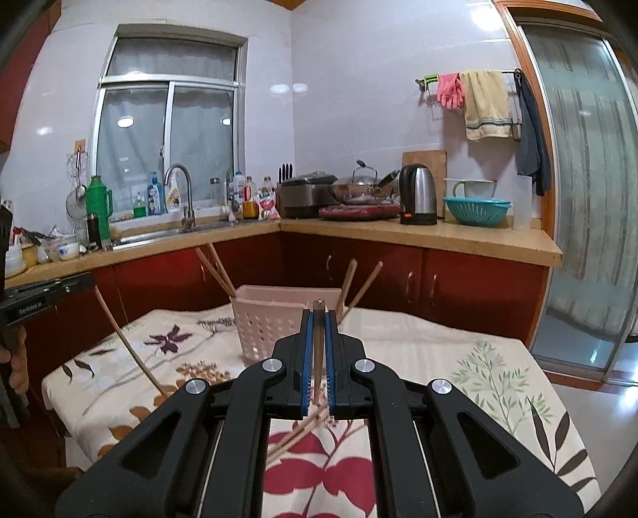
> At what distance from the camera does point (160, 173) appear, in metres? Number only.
1.319
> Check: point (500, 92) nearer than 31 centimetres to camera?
no
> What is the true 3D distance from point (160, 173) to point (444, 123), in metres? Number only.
1.734
